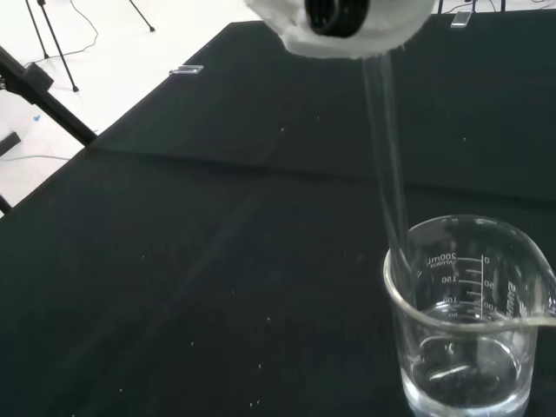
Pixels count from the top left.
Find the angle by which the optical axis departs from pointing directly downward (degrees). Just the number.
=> 51
